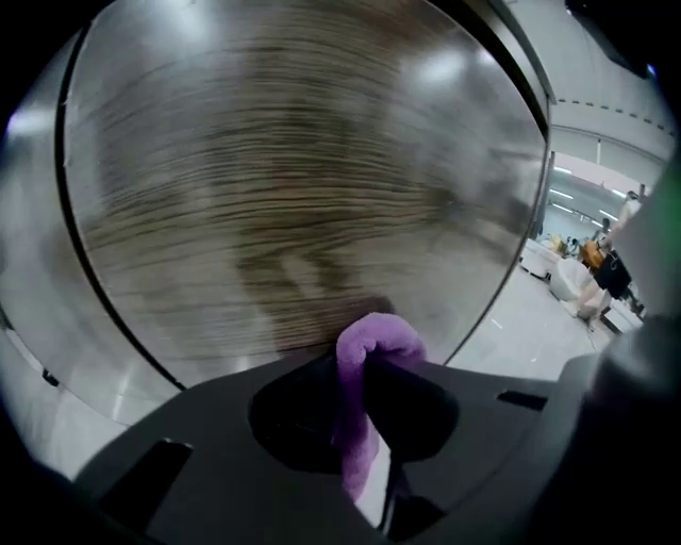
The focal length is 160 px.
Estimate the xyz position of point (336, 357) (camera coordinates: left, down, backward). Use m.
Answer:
(0.004, 0.053, -0.092)

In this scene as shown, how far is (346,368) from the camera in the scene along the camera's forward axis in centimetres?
8.8

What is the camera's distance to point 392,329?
98 mm

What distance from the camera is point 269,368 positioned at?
6.9 cm

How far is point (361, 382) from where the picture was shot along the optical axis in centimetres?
8.9

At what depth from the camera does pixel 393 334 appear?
0.096m

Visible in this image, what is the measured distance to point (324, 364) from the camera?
0.083 metres

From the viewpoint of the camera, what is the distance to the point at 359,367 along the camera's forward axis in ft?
0.290

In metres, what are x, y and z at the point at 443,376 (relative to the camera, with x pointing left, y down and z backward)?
(-0.045, 0.047, -0.057)

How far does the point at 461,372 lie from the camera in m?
0.056

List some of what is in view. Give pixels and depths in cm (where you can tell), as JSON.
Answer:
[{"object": "brown wood-grain cabinet door", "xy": [298, 180]}, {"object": "purple cloth", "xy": [366, 350], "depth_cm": 9.2}]
